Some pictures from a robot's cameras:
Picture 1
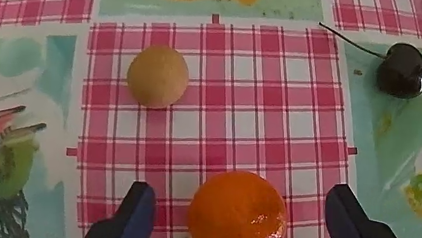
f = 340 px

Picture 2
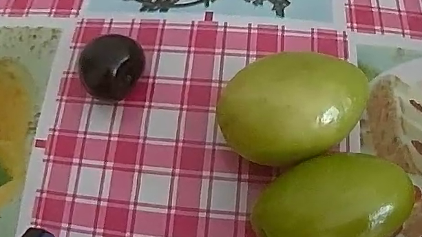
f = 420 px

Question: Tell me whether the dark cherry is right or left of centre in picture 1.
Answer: right

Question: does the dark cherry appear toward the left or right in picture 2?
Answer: left

